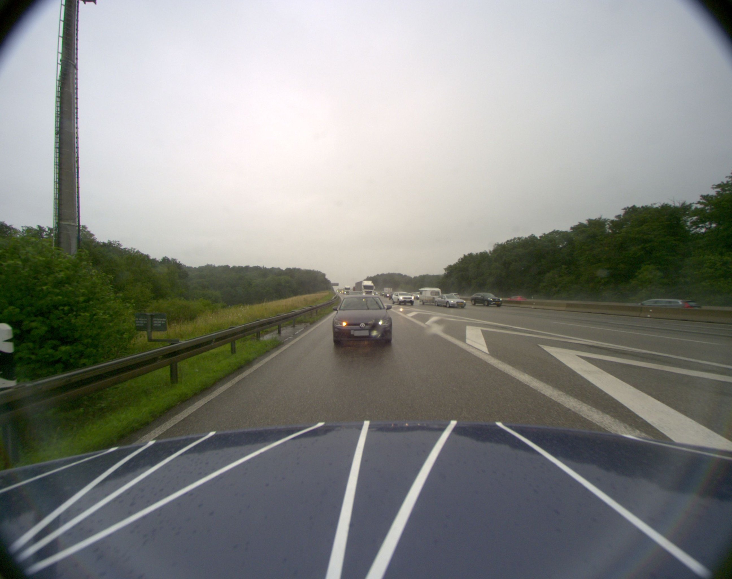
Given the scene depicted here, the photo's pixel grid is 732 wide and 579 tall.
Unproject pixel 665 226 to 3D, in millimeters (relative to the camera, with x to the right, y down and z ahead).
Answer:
(64773, -14374, 55938)

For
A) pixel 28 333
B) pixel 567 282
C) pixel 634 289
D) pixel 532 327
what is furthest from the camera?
pixel 567 282

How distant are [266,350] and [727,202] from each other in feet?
235

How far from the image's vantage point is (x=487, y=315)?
17375 mm

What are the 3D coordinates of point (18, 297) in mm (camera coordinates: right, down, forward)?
(-3977, 56, 2928)

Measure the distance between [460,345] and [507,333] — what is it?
3.46 metres

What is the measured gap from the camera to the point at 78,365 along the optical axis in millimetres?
3341

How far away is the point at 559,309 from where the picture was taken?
25992 millimetres

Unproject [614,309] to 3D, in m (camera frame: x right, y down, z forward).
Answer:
(20.34, 1.44, 21.15)

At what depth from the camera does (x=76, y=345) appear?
11.2 ft

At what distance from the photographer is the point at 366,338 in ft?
22.4

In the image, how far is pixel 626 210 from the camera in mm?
72264

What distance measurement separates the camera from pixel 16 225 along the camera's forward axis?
215 ft

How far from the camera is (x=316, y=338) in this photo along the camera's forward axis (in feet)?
30.7

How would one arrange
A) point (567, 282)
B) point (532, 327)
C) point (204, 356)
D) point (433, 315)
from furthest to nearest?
point (567, 282) → point (433, 315) → point (532, 327) → point (204, 356)

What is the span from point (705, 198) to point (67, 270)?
76.5 metres

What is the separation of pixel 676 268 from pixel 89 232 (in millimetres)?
105518

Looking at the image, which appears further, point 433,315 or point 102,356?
point 433,315

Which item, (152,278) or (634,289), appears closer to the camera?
(152,278)

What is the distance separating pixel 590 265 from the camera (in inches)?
2611

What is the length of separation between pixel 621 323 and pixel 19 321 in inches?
879

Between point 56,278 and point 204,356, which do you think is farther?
point 204,356

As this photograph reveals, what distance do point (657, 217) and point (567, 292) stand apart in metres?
22.9
